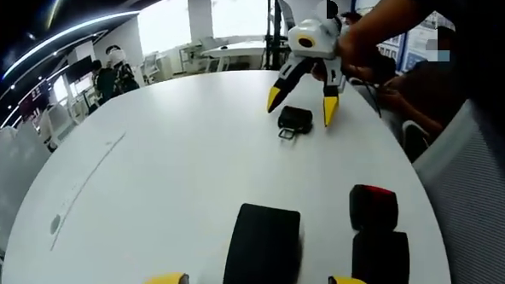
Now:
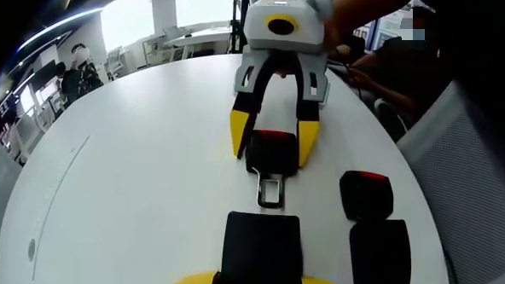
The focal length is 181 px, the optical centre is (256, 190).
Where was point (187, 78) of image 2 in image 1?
[222, 89]
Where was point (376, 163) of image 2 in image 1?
[390, 181]
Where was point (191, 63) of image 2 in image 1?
[226, 76]
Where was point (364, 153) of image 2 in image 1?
[379, 171]
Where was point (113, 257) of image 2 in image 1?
[137, 238]
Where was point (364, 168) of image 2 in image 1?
[377, 185]
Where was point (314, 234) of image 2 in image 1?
[320, 239]
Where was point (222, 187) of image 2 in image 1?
[244, 189]
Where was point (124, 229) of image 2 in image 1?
[151, 216]
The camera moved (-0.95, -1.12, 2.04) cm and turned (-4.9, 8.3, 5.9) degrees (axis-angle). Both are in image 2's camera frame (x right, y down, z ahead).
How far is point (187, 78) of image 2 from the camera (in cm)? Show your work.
In image 1: (222, 89)
Lens distortion: too large to triangulate
Depth ≈ 34.7 cm
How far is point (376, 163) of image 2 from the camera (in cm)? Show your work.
In image 1: (390, 181)
Lens distortion: too large to triangulate
Depth ≈ 20.0 cm
